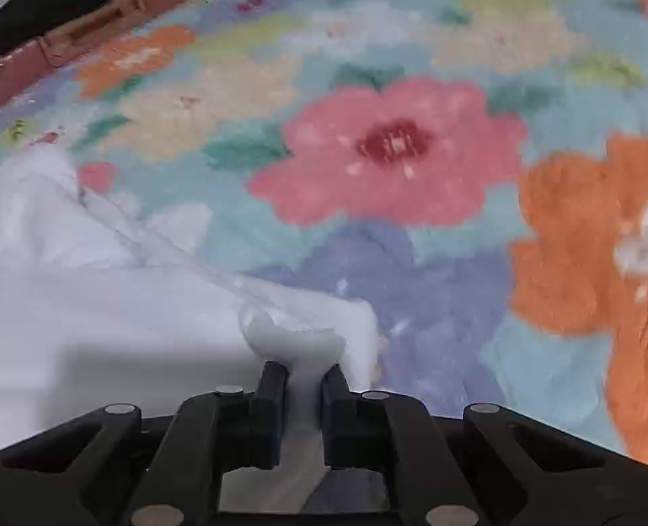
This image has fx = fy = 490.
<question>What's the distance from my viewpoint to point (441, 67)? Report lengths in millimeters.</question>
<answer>Depth: 354 mm.</answer>
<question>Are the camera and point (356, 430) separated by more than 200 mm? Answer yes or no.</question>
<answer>No.</answer>
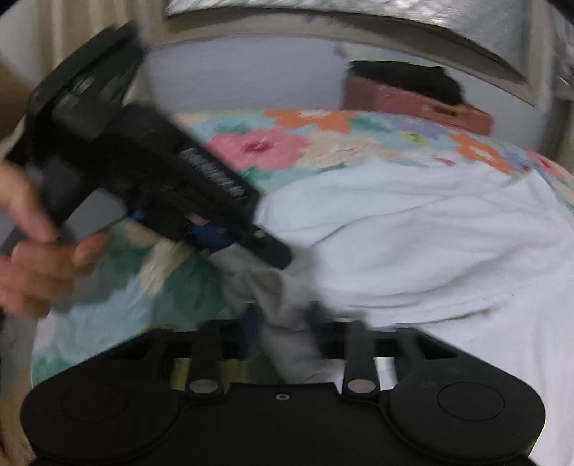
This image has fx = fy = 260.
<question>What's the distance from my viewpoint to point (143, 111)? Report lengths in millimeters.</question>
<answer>Depth: 94 mm.</answer>
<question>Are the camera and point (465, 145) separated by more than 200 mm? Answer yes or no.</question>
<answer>Yes.</answer>
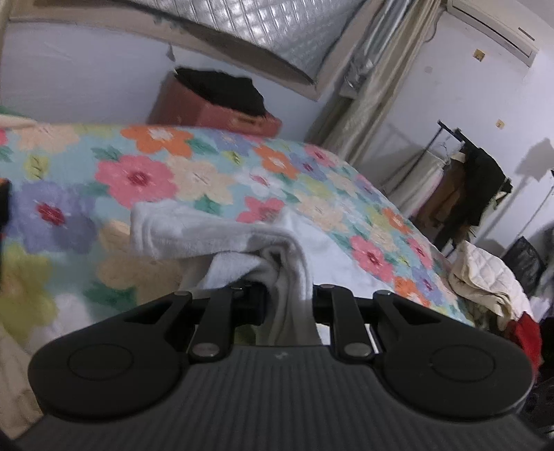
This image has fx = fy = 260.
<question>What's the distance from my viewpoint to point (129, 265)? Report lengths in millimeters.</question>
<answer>Depth: 290 mm.</answer>
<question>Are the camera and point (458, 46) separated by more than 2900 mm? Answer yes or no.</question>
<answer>No.</answer>
